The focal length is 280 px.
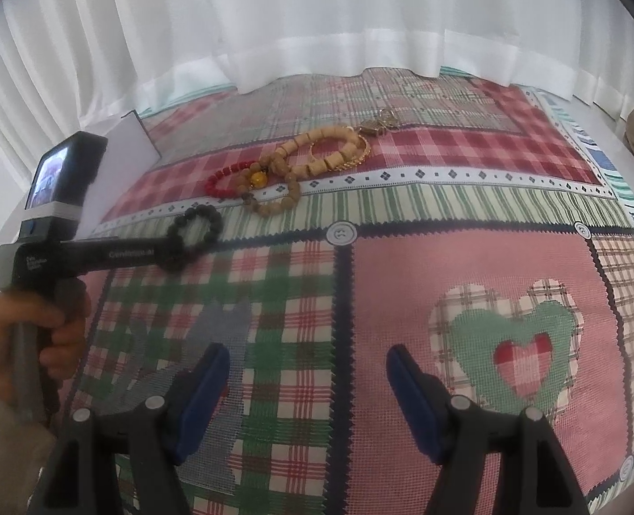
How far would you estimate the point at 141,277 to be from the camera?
0.226 m

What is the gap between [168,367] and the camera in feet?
0.556

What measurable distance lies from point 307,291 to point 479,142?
26.4 cm

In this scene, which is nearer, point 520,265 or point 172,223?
point 520,265

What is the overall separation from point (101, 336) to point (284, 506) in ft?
0.718

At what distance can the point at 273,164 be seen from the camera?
0.861 feet

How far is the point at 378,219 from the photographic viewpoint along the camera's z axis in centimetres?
21.2

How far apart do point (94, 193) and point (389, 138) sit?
0.397m

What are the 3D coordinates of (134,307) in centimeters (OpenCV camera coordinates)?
(-16.6, 4.4, 20.7)

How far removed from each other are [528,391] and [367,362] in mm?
110

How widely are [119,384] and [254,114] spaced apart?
39.6cm

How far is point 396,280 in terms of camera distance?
0.180 metres

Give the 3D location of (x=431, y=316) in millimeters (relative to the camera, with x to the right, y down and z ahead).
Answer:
(73, 37, 160)

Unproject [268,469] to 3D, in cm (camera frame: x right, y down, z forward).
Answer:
(-2.7, 12.2, 12.2)

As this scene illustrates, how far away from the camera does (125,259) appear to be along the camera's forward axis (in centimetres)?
15.3

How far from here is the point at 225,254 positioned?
221 mm

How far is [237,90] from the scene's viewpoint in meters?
0.478

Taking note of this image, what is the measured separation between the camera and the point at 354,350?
0.158 metres

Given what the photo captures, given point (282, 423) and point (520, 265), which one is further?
point (520, 265)

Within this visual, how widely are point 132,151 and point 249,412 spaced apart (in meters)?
0.386

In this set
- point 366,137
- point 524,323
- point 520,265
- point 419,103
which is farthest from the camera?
point 419,103

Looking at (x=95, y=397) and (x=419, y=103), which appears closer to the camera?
(x=95, y=397)

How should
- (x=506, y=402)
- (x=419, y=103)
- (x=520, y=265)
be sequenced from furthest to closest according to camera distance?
(x=419, y=103) > (x=520, y=265) > (x=506, y=402)
